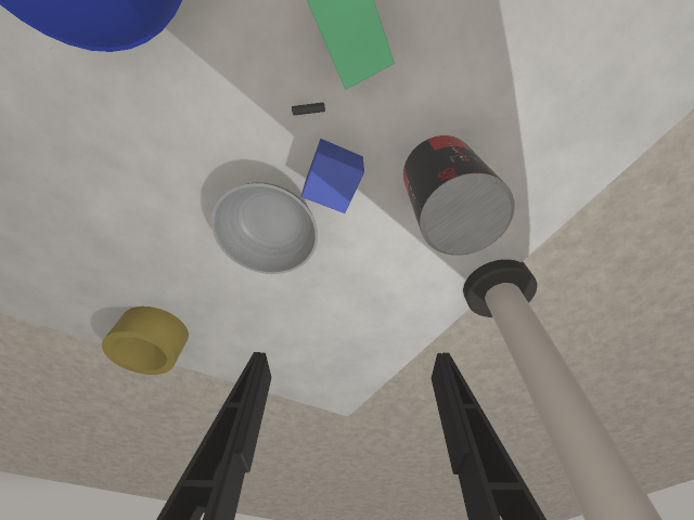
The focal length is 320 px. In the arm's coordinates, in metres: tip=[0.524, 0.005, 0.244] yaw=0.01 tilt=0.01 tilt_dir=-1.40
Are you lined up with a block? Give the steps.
Block: at (333, 177)
Going straight down, the gripper lands at: (350, 178)
Error right in the image ≈ -0.016 m
Error up in the image ≈ 0.002 m
Image right, in the arm's axes = (cos(yaw), sin(yaw)) = (cos(0.01), sin(0.01)) = (1.000, 0.010)
Image up, in the arm's axes = (-sin(yaw), cos(yaw)) = (-0.010, 1.000)
Move = error right × image right + error up × image up = -0.016 × (1.000, 0.010) + 0.002 × (-0.010, 1.000) = (-0.016, 0.002) m
Target = tip + move = (0.524, 0.005) + (-0.016, 0.002) = (0.508, 0.007) m
Distance to move = √((-0.016)² + 0.002²) = 0.016 m
Lined up (within 0.02 m)? 0.016 < 0.02, so yes
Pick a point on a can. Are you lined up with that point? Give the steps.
Can: at (455, 196)
Going straight down, the gripper lands at: (350, 178)
Error right in the image ≈ 0.080 m
Error up in the image ≈ 0.011 m (measured parallel to the ground, though from here the point appears below the landing spot)
Image right, in the arm's axes = (cos(yaw), sin(yaw)) = (cos(0.01), sin(0.01)) = (1.000, 0.010)
Image up, in the arm's axes = (-sin(yaw), cos(yaw)) = (-0.010, 1.000)
Move = error right × image right + error up × image up = 0.080 × (1.000, 0.010) + 0.011 × (-0.010, 1.000) = (0.080, 0.012) m
Target = tip + move = (0.524, 0.005) + (0.080, 0.012) = (0.604, 0.017) m
Distance to move = √(0.080² + 0.012²) = 0.081 m
Lined up (within 0.02 m)? 0.081 ≥ 0.02, so no
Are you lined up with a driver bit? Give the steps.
Driver bit: at (308, 108)
Going straight down, the gripper lands at: (350, 178)
Error right in the image ≈ -0.039 m
Error up in the image ≈ 0.053 m
Image right, in the arm's axes = (cos(yaw), sin(yaw)) = (cos(0.01), sin(0.01)) = (1.000, 0.010)
Image up, in the arm's axes = (-sin(yaw), cos(yaw)) = (-0.010, 1.000)
Move = error right × image right + error up × image up = -0.039 × (1.000, 0.010) + 0.053 × (-0.010, 1.000) = (-0.040, 0.053) m
Target = tip + move = (0.524, 0.005) + (-0.040, 0.053) = (0.484, 0.058) m
Distance to move = √((-0.040)² + 0.053²) = 0.066 m
Lined up (within 0.02 m)? 0.066 ≥ 0.02, so no
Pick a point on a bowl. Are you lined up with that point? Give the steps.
Bowl: at (265, 228)
Going straight down, the gripper lands at: (350, 178)
Error right in the image ≈ -0.103 m
Error up in the image ≈ -0.078 m
Image right, in the arm's axes = (cos(yaw), sin(yaw)) = (cos(0.01), sin(0.01)) = (1.000, 0.010)
Image up, in the arm's axes = (-sin(yaw), cos(yaw)) = (-0.010, 1.000)
Move = error right × image right + error up × image up = -0.103 × (1.000, 0.010) + (-0.078) × (-0.010, 1.000) = (-0.102, -0.079) m
Target = tip + move = (0.524, 0.005) + (-0.102, -0.079) = (0.422, -0.074) m
Distance to move = √((-0.102)² + (-0.079)²) = 0.129 m
Lined up (within 0.02 m)? 0.129 ≥ 0.02, so no
